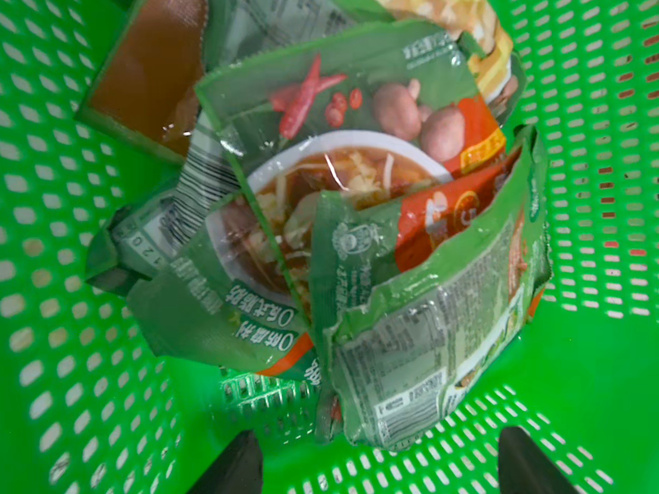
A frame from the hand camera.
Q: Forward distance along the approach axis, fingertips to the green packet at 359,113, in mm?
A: 55 mm.
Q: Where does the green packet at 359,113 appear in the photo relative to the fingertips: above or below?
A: Above.
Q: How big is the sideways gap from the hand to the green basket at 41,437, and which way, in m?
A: Left by 0.075 m.
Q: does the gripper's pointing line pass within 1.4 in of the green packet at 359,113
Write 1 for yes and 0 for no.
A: 0
